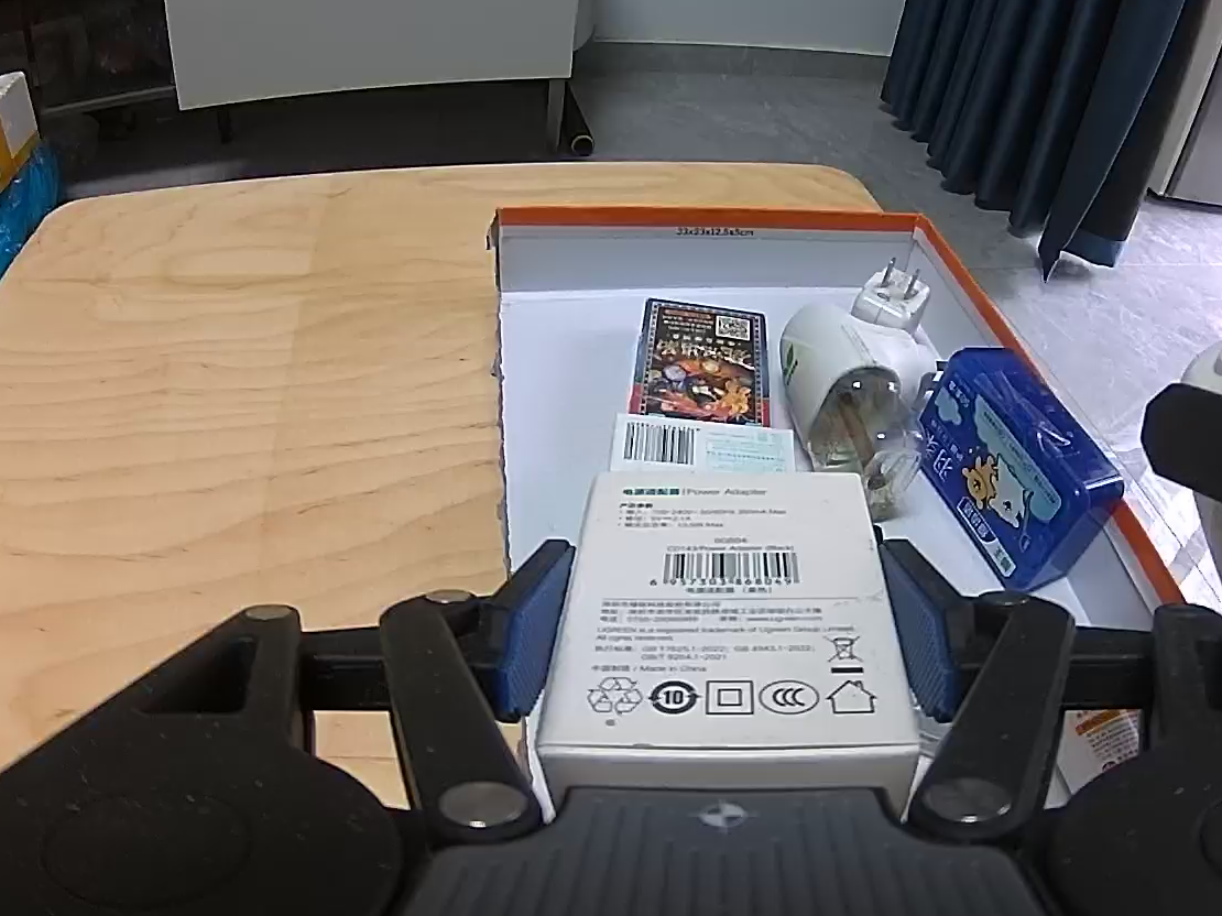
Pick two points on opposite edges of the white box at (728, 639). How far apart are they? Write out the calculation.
Real span ≈ 4.7 cm
Endpoints: (558, 636), (897, 642)
Apparent span = √((897 - 558)² + (642 - 636)²) = 339 px
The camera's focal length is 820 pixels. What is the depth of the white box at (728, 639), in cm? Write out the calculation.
Depth = focal length · real span / apparent span = 820 · 4.7 / 339 = 11.4 cm
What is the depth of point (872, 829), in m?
0.057
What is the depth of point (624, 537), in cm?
13.2
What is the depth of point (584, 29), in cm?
122.5
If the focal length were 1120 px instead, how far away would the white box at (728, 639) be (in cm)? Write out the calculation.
Depth = focal length · real span / apparent span = 1120 · 4.7 / 339 = 15.5 cm
